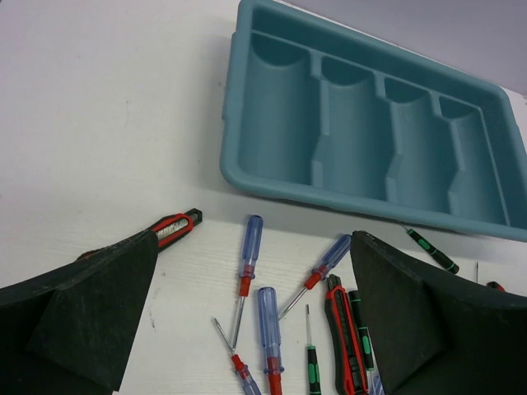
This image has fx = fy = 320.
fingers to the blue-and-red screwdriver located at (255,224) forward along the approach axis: 157 mm
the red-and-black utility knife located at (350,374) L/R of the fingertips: right
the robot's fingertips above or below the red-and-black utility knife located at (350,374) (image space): above
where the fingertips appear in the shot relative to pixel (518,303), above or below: above
